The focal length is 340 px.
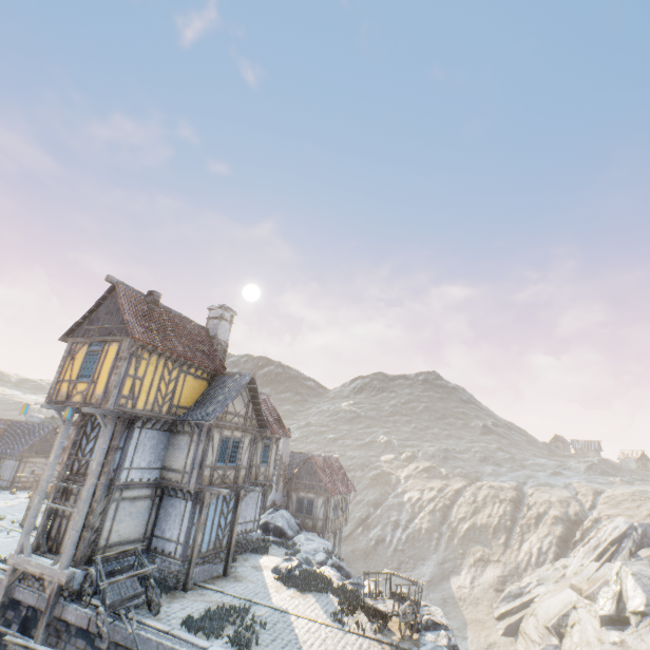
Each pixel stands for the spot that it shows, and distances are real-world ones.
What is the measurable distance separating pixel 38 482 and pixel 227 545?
14119 millimetres

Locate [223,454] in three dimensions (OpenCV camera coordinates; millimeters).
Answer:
(-5293, 6758, 17518)

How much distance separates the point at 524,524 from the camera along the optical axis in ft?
157

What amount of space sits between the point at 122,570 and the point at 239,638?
18.6 feet

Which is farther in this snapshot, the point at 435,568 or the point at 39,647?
the point at 435,568

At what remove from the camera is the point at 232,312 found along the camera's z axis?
23.4m

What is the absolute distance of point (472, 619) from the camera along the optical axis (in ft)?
114

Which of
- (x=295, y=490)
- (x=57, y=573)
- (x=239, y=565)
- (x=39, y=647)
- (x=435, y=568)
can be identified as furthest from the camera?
(x=435, y=568)

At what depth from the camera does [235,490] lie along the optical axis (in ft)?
60.6

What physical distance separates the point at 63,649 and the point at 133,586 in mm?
2711

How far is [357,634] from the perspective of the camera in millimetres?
12706

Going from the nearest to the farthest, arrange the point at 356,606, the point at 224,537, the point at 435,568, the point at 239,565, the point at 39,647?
the point at 39,647 → the point at 356,606 → the point at 224,537 → the point at 239,565 → the point at 435,568

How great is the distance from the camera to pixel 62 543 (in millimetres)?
14286

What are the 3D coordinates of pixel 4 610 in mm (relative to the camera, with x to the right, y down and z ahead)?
(-12627, 11287, 13294)

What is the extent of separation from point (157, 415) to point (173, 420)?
1183 millimetres

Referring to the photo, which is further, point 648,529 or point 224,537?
point 648,529

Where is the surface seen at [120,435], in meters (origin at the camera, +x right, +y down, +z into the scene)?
(-9.13, 4.97, 15.07)

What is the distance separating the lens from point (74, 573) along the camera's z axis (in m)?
12.9

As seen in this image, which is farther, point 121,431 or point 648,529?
point 648,529

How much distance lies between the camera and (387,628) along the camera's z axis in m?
13.3

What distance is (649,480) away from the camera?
6408 cm

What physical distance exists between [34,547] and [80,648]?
4.87m

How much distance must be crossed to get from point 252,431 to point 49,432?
93.6 ft
